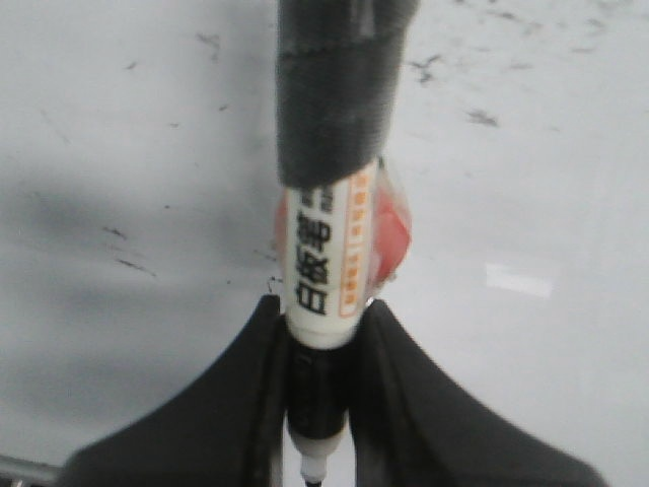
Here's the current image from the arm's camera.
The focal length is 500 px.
I want to know how far the white marker near (325, 255) is from the whiteboard near (527, 386).
A: 0.259 m
B: 0.119 m
C: 0.564 m
B
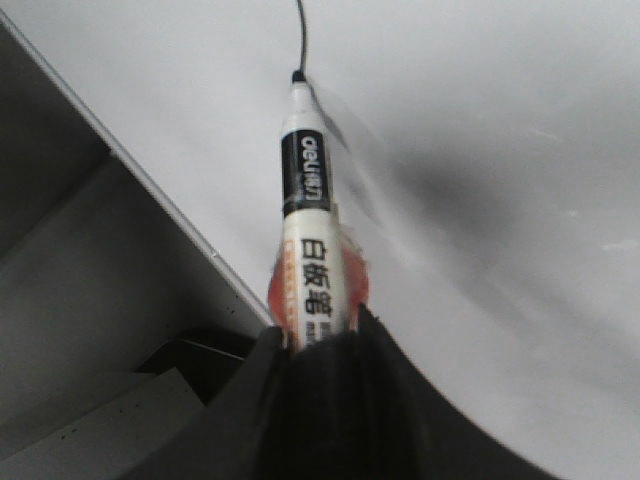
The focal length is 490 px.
I want to know how far the spot at pixel (252, 16) is from the marker near (308, 230).
A: 0.019 m
B: 0.041 m
C: 0.089 m
C
